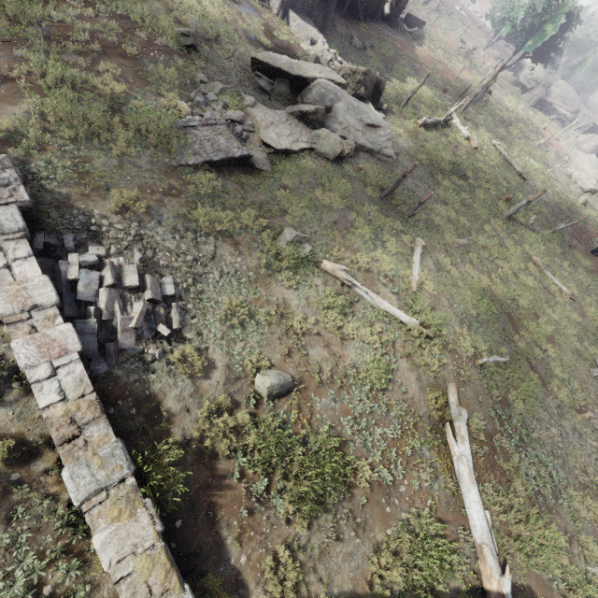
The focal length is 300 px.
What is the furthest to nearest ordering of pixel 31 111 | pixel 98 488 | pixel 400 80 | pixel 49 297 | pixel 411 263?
1. pixel 400 80
2. pixel 411 263
3. pixel 31 111
4. pixel 49 297
5. pixel 98 488

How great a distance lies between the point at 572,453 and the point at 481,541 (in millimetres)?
7901

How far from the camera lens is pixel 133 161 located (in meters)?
9.39

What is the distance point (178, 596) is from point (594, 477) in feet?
50.4

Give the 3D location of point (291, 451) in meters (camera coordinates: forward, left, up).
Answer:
(7.32, 0.17, -3.74)

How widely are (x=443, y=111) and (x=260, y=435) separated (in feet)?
114

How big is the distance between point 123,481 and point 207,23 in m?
21.2

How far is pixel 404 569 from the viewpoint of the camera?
6773 millimetres

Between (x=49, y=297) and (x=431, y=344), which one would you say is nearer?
(x=49, y=297)

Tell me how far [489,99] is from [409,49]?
13.7 m

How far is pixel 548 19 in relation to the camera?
153 feet

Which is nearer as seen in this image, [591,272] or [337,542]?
[337,542]

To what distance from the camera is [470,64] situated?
48.1 meters

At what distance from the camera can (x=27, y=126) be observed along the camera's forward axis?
8.17m

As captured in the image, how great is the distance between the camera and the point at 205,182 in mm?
10422

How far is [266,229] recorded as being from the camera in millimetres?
11242

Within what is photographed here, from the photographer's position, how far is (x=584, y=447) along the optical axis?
42.2 ft

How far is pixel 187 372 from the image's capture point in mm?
7227

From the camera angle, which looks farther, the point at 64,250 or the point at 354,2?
the point at 354,2

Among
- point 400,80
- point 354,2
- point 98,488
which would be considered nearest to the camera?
point 98,488

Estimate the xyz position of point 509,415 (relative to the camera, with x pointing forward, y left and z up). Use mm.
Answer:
(10734, -7564, -4176)

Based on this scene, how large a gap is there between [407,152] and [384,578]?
2340 centimetres

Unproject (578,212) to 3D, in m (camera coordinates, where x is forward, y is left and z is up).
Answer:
(31.86, -29.82, 9.21)
